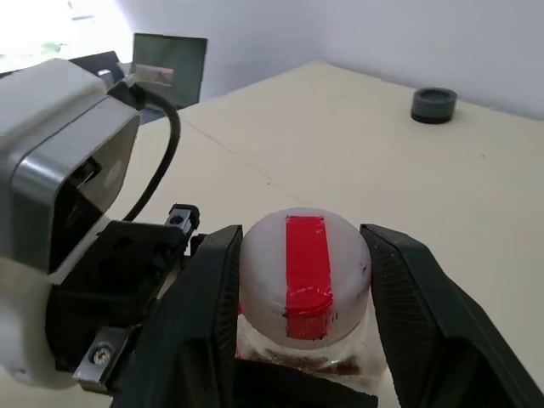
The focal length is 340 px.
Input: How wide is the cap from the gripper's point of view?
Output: ~1.3 inches.
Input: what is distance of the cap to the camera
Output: ~3.3 inches.
